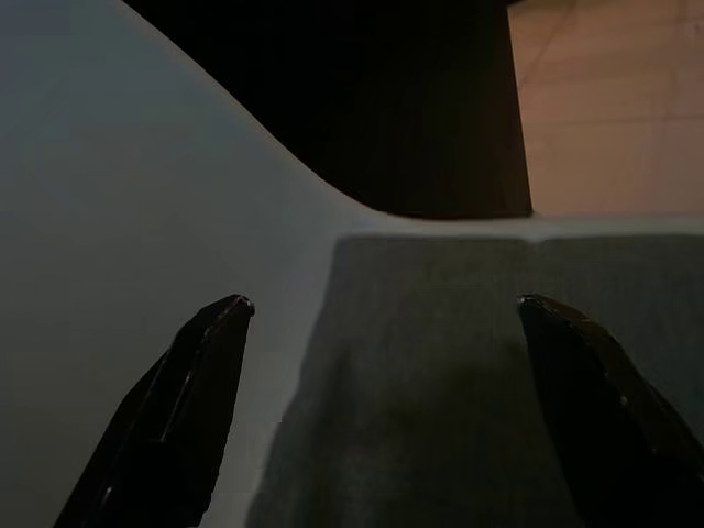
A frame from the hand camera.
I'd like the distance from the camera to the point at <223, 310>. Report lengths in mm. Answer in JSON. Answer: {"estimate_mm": 95}
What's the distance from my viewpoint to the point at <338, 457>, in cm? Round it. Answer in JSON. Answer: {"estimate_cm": 23}
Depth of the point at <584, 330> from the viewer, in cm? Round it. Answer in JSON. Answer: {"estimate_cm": 9}
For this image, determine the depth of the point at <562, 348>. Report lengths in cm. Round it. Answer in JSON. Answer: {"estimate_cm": 9}
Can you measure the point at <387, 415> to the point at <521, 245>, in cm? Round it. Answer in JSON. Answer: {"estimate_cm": 14}
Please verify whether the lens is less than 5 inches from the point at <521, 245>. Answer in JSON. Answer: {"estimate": false}
